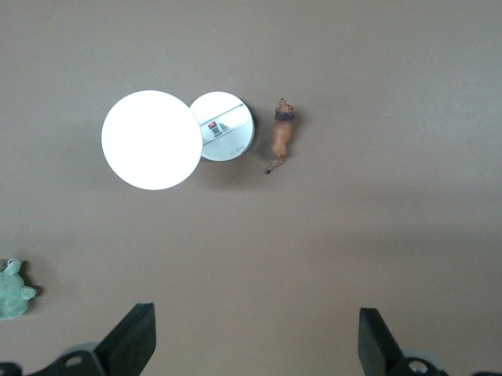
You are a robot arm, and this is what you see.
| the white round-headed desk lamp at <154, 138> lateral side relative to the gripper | Left. |
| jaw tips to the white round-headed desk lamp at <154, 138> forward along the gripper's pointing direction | 0.257 m. |
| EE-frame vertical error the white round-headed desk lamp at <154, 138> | Up 0.109 m. |
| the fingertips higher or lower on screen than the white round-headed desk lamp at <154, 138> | Lower. |
